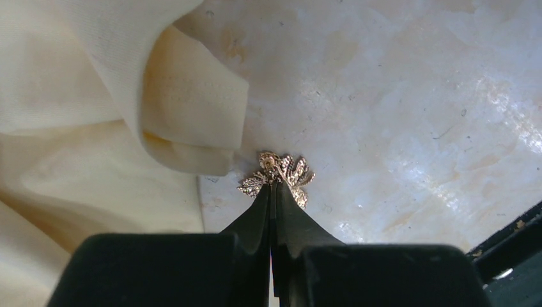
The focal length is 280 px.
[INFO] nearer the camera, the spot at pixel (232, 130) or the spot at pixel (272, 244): the spot at pixel (272, 244)
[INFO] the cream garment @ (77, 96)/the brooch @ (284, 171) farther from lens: the brooch
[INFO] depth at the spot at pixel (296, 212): 4.0 inches
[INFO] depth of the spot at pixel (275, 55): 4.9 inches
